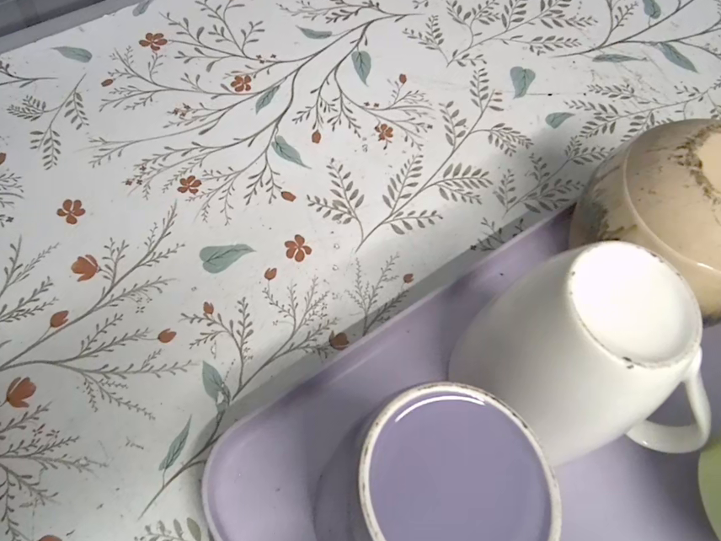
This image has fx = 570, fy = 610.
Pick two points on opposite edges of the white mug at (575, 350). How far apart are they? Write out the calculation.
Actual span ≈ 8.9 cm
Opposite edges: (565, 252), (586, 452)
Span in pixels = √((586 − 565)² + (452 − 252)²) = 201 px
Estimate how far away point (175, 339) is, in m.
0.319
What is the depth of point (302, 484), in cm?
28.4
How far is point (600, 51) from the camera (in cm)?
43.7
